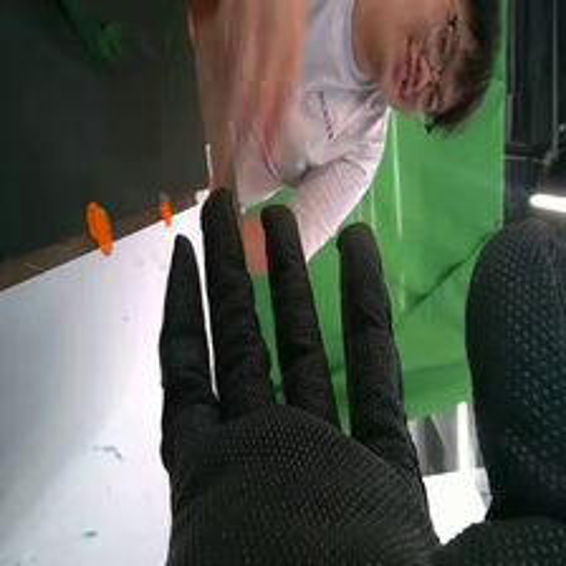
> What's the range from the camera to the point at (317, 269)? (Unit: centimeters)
About 139.6 centimeters
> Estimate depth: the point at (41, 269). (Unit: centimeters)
About 14.0 centimeters
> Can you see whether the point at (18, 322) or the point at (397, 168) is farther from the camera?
The point at (397, 168)
